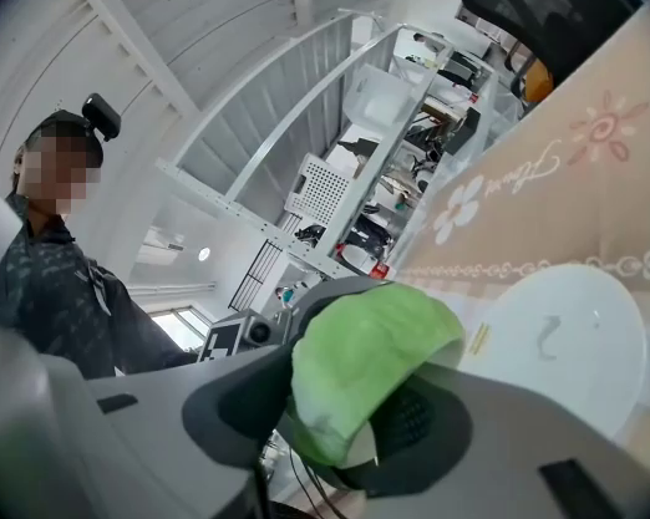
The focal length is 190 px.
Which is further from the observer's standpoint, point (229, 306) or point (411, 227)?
point (229, 306)

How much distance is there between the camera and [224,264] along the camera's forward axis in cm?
649.0

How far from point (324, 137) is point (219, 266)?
6.693m

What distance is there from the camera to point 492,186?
9.99 inches

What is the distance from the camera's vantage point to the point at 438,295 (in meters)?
0.282

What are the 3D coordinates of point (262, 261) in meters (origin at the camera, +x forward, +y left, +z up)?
(6.675, 2.290, -0.093)

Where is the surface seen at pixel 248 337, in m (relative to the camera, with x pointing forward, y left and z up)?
(0.149, 0.066, -0.067)

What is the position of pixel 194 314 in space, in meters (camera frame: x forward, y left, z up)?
(5.450, 4.320, -1.830)

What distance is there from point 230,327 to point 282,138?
0.811 metres

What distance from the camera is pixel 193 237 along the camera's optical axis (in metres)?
5.285

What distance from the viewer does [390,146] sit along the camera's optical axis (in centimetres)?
67.6

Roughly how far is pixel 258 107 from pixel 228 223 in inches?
245.71

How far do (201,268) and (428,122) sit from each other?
8400 mm

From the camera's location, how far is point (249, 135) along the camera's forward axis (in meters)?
1.068

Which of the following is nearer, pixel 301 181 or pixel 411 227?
pixel 301 181

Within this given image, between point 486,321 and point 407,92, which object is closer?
point 486,321

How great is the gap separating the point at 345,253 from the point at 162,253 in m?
5.691

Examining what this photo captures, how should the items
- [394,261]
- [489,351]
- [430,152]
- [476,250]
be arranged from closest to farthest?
[489,351]
[476,250]
[394,261]
[430,152]

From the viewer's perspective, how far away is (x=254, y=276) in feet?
21.779

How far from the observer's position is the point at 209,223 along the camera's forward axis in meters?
5.784

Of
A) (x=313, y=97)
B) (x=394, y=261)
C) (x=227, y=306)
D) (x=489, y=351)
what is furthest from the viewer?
(x=227, y=306)

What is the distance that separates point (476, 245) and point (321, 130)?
1.177 metres

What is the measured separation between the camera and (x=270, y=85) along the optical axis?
0.916 meters
